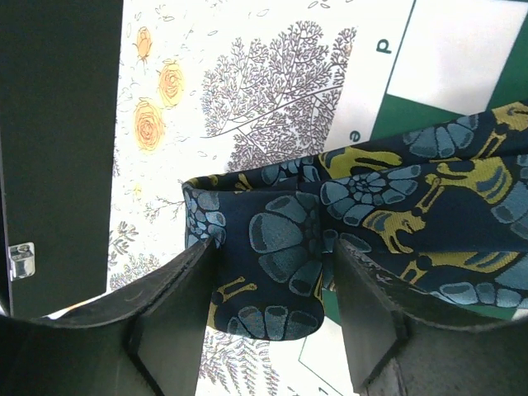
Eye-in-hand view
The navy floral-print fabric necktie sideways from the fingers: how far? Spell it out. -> Right: seven centimetres
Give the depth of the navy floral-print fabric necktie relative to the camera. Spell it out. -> Twelve centimetres
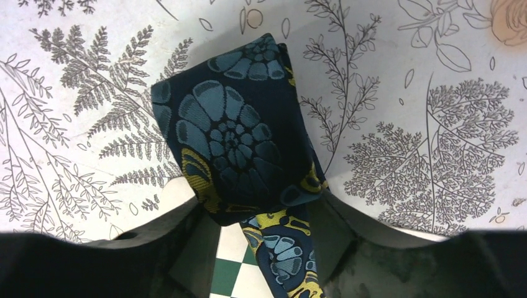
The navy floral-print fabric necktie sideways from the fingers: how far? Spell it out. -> Left: one centimetre
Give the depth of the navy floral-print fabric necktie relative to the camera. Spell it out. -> Nine centimetres
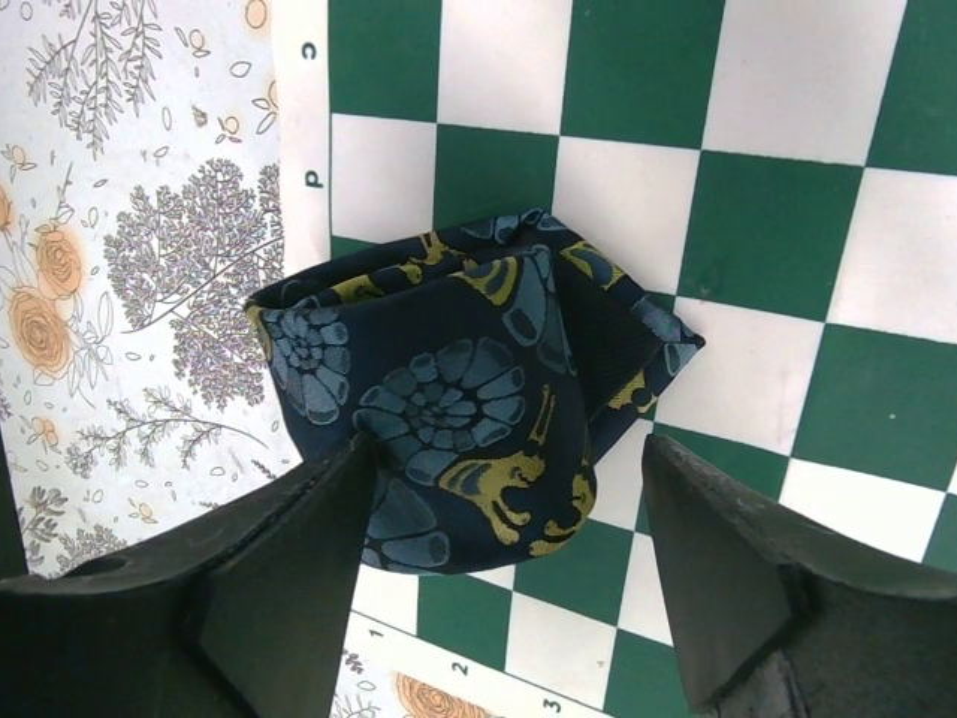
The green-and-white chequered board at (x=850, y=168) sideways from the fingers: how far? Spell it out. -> Right: eight centimetres
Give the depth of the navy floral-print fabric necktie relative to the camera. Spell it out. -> Fourteen centimetres
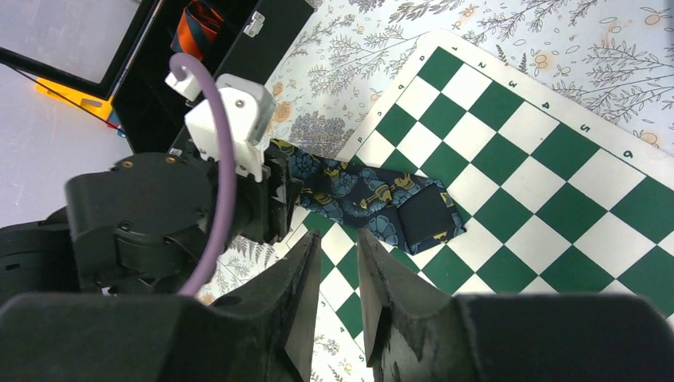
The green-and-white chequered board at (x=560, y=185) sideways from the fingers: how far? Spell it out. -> Right: nineteen centimetres
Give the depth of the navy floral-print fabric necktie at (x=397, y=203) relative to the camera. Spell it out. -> Thirty-six centimetres
